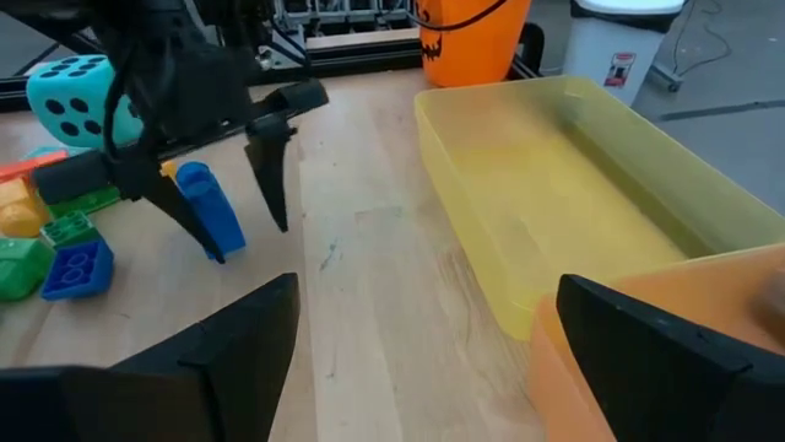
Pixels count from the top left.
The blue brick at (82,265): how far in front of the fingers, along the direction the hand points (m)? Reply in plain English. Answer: I'd say 0.162m.
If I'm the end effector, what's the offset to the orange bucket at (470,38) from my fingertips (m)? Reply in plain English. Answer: To get to the orange bucket: 0.076m to the right, 0.095m up and 0.409m forward.
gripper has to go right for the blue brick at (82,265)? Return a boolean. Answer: False
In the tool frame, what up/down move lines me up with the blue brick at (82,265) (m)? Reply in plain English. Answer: The up/down offset of the blue brick at (82,265) from the tool axis, in the tool frame, is 0.075m down.
